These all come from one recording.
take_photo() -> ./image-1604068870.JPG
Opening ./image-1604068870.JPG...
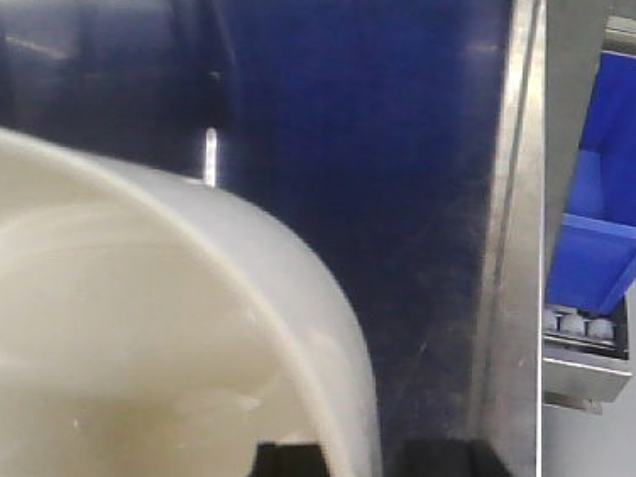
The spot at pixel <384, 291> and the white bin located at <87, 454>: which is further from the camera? spot at pixel <384, 291>
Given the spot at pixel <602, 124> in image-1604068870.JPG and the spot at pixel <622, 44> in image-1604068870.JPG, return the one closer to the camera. spot at pixel <622, 44> in image-1604068870.JPG
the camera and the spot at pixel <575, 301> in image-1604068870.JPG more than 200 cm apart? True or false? false
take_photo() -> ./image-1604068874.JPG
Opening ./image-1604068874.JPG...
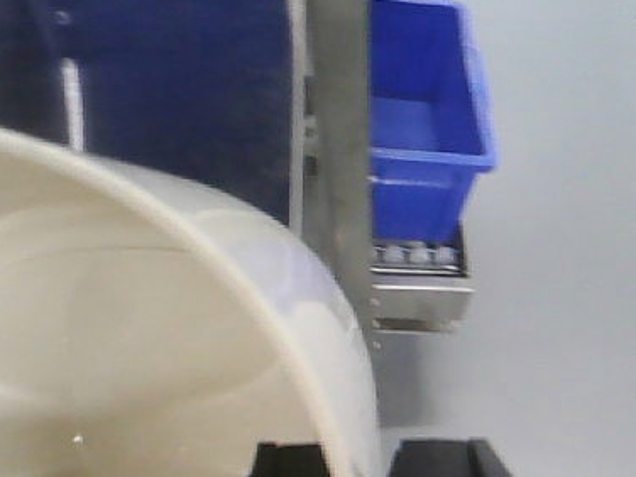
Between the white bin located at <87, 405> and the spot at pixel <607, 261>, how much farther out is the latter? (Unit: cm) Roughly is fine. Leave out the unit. 124
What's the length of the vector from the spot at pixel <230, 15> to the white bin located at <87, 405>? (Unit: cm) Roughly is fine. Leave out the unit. 40
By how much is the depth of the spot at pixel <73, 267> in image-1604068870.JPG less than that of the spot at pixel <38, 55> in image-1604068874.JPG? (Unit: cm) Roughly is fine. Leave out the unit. 38
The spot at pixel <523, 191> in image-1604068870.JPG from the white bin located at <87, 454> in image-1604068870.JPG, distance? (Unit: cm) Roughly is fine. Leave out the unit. 31
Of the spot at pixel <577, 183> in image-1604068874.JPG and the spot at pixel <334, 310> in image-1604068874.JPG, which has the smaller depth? spot at pixel <334, 310> in image-1604068874.JPG
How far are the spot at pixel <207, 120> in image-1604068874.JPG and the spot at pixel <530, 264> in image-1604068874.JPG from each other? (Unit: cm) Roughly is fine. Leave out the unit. 100
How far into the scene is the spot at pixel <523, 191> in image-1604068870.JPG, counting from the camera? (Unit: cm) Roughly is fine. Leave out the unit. 43
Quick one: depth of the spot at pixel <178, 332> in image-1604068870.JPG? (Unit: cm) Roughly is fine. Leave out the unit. 17
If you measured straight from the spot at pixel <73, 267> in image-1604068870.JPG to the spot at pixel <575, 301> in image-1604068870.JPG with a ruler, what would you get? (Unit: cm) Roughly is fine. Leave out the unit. 100
